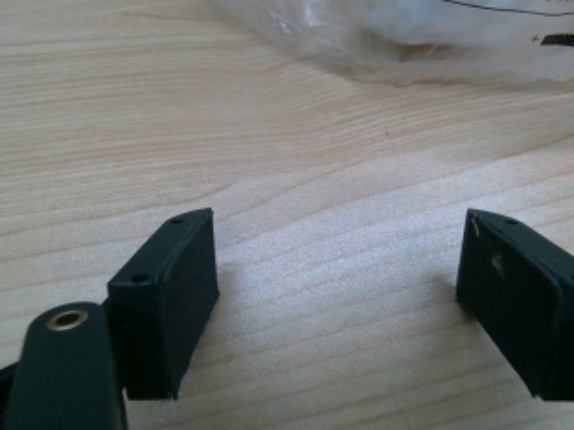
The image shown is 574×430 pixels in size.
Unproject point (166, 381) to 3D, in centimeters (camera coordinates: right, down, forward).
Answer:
(-2.0, 2.7, 6.6)

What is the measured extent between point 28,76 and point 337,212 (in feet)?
0.415

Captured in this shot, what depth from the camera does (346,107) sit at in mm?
140

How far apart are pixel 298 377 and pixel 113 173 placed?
0.085 metres

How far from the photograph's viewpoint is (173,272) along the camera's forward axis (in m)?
0.067

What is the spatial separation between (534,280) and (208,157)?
3.83 inches

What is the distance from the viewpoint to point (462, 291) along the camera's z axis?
4.01 inches

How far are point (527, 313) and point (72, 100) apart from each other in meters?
0.153

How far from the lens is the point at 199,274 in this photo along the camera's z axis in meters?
0.081

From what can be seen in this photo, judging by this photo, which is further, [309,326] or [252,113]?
[252,113]

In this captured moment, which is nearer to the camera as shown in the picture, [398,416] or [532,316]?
[532,316]

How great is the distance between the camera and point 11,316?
0.348ft

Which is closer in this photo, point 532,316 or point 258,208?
point 532,316

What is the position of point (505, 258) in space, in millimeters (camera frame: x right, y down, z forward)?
(43, 8, 77)

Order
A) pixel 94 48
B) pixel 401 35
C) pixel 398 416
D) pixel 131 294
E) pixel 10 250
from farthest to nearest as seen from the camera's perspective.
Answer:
pixel 94 48 → pixel 401 35 → pixel 10 250 → pixel 398 416 → pixel 131 294

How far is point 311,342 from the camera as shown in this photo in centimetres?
10.1

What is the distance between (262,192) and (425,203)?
0.164 feet

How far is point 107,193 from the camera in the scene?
0.408 feet

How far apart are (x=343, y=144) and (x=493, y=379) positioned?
80 millimetres

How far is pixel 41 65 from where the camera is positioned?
6.05 inches

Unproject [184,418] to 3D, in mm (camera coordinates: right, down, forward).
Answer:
(-24, 47, 93)

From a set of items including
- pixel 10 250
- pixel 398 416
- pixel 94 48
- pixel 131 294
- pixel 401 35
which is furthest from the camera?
pixel 94 48

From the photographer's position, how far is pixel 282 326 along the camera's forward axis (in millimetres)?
103
